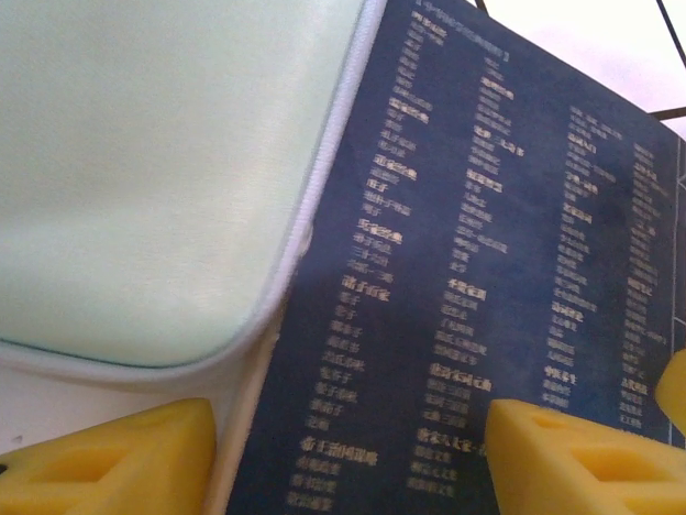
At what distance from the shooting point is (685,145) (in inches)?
6.07

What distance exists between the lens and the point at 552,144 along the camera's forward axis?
0.420 ft

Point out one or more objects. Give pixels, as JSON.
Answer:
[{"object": "mint-green pencil case", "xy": [161, 161]}]

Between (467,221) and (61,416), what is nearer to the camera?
(61,416)

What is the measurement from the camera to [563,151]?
0.129m

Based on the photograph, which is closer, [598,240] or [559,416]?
[559,416]

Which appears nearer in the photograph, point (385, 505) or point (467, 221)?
point (385, 505)

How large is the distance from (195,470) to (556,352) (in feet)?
0.291

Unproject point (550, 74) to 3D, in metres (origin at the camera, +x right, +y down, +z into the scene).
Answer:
(0.064, -0.057, 0.134)

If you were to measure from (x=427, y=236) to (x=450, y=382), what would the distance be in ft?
0.111

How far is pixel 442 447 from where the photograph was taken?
0.306ft

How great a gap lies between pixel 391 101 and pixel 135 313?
2.99 inches

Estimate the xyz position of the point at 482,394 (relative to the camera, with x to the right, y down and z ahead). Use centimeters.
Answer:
(3.2, 3.1, 9.9)

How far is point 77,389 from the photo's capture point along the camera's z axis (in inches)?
3.48

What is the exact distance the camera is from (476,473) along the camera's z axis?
0.095m

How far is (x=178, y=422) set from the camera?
79 millimetres

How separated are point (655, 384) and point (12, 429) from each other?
157 millimetres

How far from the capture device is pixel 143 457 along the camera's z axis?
67 mm
